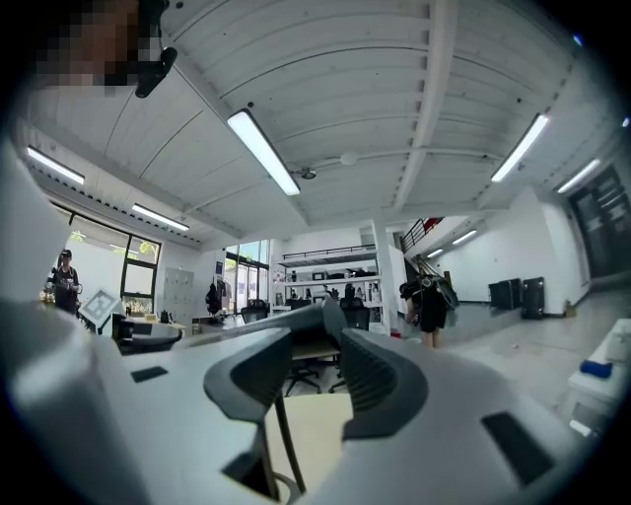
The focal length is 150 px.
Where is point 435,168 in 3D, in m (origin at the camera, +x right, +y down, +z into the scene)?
(1.770, -1.336, 1.687)

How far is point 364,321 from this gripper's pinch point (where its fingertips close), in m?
2.017

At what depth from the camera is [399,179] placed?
202.7cm

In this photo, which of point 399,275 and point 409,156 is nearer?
point 409,156

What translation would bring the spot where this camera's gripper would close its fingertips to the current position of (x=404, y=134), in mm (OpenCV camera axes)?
(1016, -1471, 1176)

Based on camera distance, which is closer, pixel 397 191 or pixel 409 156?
pixel 409 156

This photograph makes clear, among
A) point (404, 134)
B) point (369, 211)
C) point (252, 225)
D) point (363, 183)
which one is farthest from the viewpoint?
point (252, 225)

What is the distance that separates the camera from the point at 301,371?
1.730m

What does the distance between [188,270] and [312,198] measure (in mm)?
4246

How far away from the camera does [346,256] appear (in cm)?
250.4

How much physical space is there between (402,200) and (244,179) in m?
2.619

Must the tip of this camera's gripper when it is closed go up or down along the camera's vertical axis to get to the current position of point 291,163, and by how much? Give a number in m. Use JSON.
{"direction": "up", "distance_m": 1.301}

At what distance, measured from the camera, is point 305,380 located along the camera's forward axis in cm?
153.2

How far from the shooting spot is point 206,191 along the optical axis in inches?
79.12

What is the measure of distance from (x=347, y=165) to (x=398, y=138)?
74.2 cm

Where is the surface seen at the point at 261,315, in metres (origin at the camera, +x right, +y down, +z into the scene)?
(-0.934, 0.976, 2.296)

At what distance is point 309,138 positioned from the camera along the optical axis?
4.650ft

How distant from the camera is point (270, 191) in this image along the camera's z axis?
88.44 inches

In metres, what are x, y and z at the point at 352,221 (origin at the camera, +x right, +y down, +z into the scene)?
(0.718, -0.730, 2.971)

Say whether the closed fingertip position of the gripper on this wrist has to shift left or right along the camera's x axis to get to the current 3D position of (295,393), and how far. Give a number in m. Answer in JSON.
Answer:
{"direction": "left", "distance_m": 0.263}

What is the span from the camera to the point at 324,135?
138.9cm

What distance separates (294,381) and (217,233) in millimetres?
3913

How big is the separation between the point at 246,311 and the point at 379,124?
303.4 centimetres

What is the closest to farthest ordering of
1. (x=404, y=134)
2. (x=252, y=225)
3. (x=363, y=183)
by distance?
(x=404, y=134) → (x=363, y=183) → (x=252, y=225)

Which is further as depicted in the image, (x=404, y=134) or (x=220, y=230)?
(x=220, y=230)

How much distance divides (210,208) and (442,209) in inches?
188.12

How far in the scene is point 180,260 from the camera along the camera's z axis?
3464 millimetres
